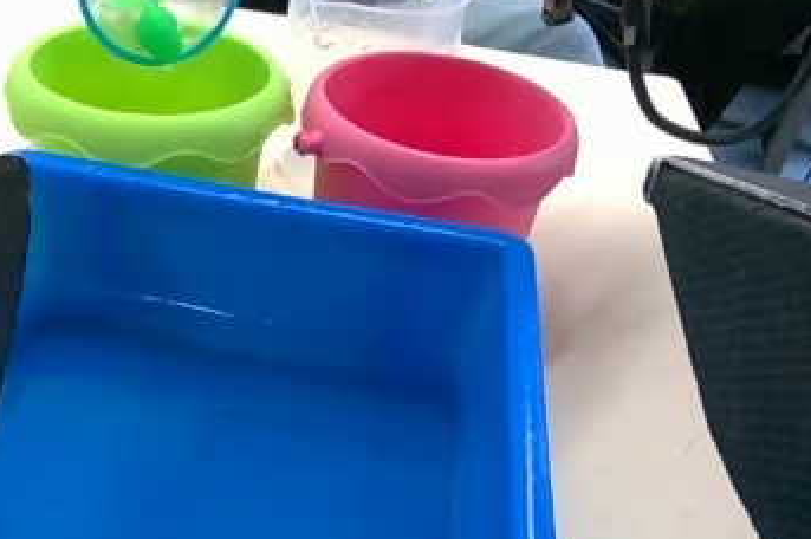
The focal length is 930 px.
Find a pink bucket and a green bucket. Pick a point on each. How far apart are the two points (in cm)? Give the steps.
Pink bucket: at (436, 121), depth ≈ 41.7 cm
Green bucket: at (199, 117), depth ≈ 36.3 cm
Gap in the image plane ≈ 10.1 cm
Depth gap = 41.7 − 36.3 = 5.4 cm
Distance = √(gap in the image plane² + depth gap²) = √(10.1² + 5.4²) = 11.5 cm
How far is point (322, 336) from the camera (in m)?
0.351
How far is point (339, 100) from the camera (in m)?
0.407
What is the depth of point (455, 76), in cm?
40.3
